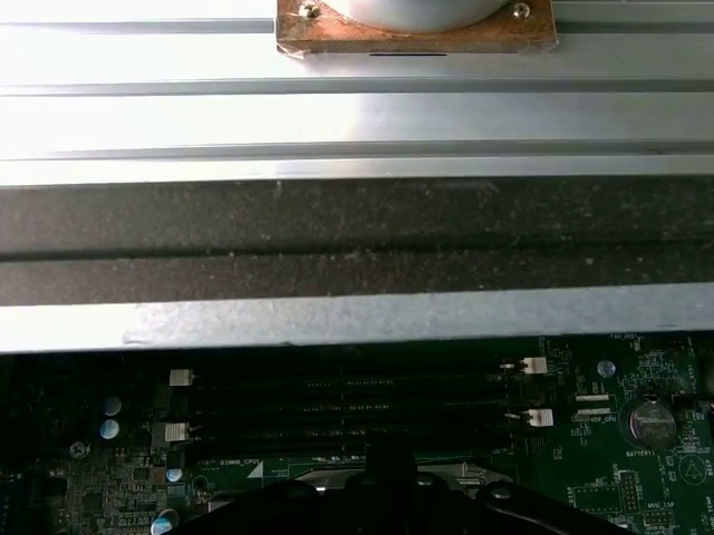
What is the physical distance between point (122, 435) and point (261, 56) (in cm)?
20.4

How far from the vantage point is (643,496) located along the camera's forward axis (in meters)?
0.19

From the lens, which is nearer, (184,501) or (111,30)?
(184,501)

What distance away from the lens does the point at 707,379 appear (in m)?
0.20

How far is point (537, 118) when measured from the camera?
0.798ft

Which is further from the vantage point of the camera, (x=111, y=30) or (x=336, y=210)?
(x=111, y=30)

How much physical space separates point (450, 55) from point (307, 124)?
9.2cm

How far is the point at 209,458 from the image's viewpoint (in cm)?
18.2

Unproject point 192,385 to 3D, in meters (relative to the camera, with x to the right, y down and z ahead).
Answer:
(-0.067, 0.046, 0.180)

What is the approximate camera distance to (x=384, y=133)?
9.41 inches

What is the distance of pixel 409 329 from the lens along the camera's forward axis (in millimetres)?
49

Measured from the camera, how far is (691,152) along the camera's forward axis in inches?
9.54

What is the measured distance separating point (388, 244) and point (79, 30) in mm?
287

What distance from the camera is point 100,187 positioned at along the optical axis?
0.05 meters

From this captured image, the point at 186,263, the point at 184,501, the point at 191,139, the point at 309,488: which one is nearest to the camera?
the point at 186,263

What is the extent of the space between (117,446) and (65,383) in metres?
0.04

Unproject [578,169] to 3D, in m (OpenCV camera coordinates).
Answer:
(0.121, -0.056, 0.238)

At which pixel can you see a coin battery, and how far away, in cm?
(646, 420), 18.8 cm
